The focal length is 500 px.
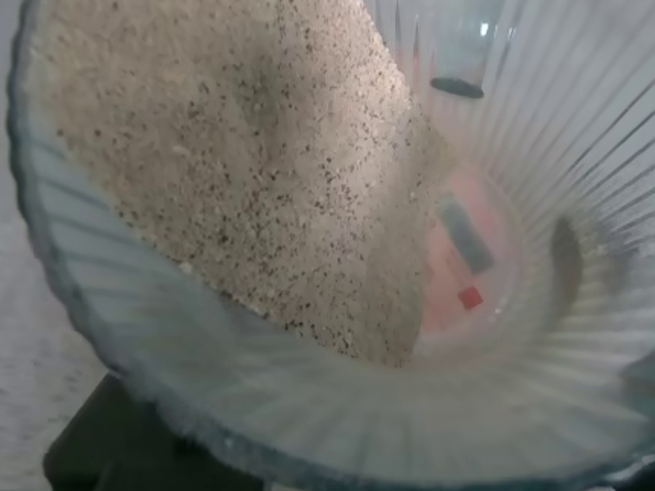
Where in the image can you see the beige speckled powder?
(237,148)

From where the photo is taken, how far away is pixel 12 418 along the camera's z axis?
207 mm

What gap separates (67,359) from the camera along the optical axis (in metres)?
0.222

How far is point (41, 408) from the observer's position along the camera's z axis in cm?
21.3

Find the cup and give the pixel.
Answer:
(617, 164)

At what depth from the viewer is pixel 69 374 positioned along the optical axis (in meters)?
0.220
